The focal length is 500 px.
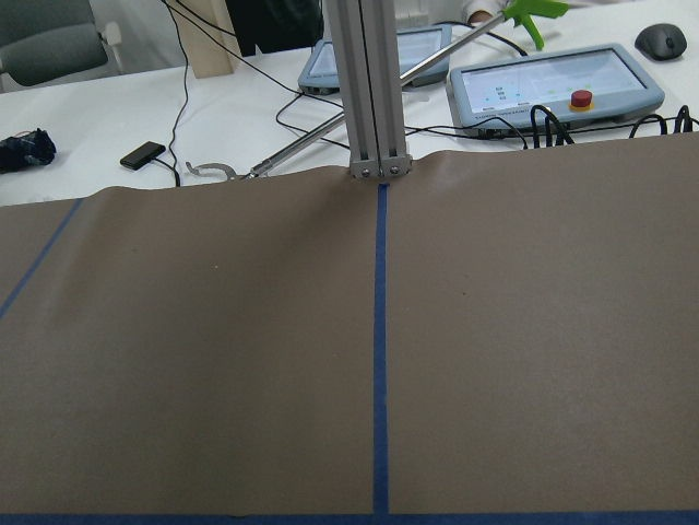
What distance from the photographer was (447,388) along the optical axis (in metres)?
0.360

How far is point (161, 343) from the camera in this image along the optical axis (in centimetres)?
42.5

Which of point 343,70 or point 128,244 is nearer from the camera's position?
point 343,70

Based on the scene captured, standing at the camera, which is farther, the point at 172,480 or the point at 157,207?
the point at 157,207

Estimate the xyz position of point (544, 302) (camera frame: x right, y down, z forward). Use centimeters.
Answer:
(15.0, 3.2, 38.9)

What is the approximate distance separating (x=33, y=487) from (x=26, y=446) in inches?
1.37

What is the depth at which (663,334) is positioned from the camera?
14.07 inches

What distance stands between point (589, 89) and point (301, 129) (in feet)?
1.420

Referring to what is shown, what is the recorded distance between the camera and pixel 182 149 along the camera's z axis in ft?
2.741

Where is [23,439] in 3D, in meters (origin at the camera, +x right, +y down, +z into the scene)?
(-0.255, 0.139, 0.391)

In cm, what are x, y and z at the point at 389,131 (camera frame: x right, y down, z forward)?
(4.0, -13.0, 50.7)

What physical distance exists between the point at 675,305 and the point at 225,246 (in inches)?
14.88

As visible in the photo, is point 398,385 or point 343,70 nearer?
point 398,385

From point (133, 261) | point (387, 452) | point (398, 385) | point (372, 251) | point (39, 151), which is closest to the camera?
point (387, 452)

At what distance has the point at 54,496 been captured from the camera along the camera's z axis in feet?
1.182

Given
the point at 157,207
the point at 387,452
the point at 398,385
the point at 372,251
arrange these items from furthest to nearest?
the point at 157,207 → the point at 372,251 → the point at 398,385 → the point at 387,452

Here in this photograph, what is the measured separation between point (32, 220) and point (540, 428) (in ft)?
1.796

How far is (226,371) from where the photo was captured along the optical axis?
398mm

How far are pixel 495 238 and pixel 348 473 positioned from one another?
0.226 meters

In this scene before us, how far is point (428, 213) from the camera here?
1.522ft

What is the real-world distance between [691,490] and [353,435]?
20.8 cm

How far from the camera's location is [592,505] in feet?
0.986

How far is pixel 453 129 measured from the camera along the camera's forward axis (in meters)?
0.748
